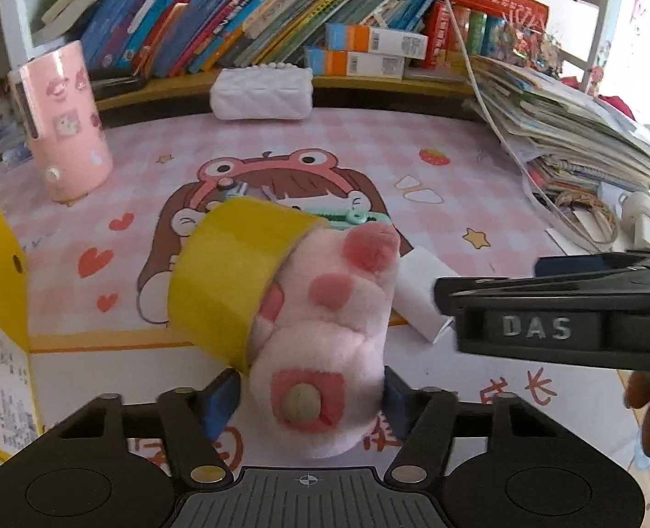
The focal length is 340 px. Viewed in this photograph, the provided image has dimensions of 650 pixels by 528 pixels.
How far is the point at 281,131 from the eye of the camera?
0.388m

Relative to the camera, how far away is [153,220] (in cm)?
26.7

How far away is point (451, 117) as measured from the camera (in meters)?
0.488

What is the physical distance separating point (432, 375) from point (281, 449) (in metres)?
0.096

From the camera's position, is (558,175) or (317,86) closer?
(558,175)

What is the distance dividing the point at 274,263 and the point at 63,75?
29.5 cm

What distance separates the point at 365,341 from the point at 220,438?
0.097m

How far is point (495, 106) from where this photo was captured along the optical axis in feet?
1.206

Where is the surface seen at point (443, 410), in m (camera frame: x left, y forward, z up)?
(-0.033, 0.084, -0.040)

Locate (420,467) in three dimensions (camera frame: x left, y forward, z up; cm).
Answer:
(-2.0, 6.0, -4.2)

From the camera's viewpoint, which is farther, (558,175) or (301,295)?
(558,175)

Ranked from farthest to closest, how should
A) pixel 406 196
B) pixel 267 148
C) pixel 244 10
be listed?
pixel 244 10 > pixel 267 148 > pixel 406 196

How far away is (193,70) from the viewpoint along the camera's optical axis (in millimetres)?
459

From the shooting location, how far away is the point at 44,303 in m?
0.199

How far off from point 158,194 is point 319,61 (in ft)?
1.003

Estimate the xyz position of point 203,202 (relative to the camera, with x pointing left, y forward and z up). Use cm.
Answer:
(10.6, 28.5, 5.5)

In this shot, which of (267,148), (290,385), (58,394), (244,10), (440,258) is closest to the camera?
(290,385)

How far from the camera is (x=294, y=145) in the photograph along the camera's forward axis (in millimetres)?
364

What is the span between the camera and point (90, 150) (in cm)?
27.6

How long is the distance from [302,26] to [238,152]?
0.264m

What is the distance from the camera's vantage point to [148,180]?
0.309 meters

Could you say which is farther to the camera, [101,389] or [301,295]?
[101,389]
